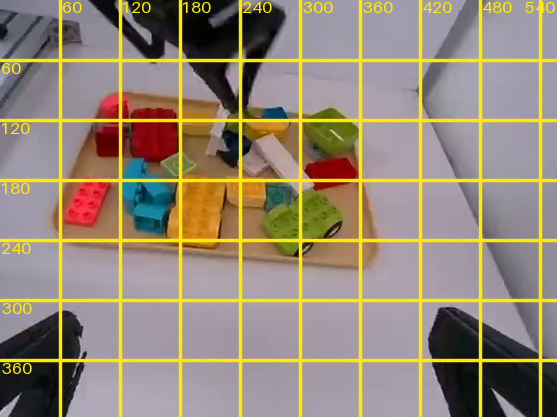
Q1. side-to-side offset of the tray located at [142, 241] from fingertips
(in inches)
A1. left by 5.1

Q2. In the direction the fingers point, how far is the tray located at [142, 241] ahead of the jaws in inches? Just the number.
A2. 11.0

